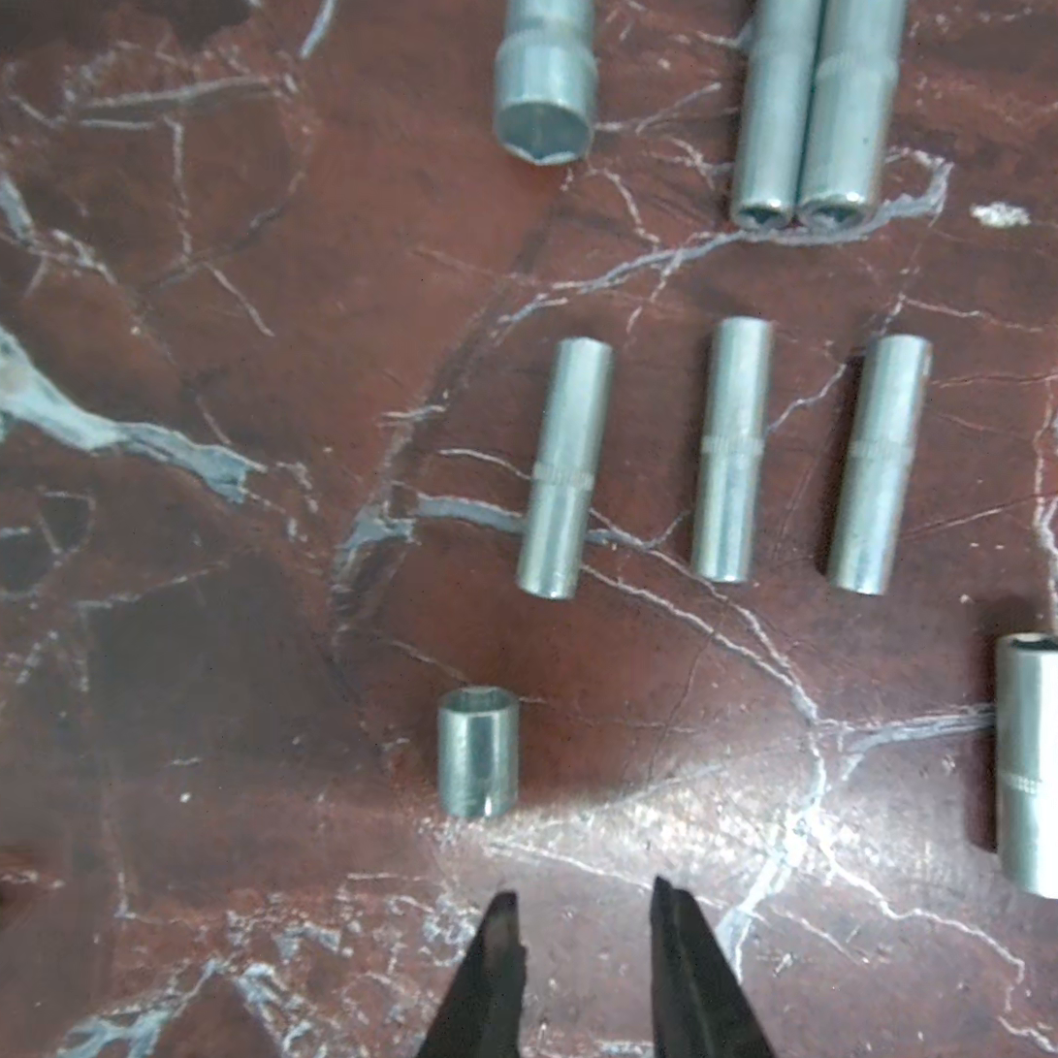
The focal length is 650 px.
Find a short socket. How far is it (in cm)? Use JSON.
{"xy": [1040, 661], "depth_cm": 13.2}
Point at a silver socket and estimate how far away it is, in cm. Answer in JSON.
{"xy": [897, 367], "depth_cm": 12.2}
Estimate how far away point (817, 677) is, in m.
0.14
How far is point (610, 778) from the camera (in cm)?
13.8
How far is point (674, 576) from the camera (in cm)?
13.5
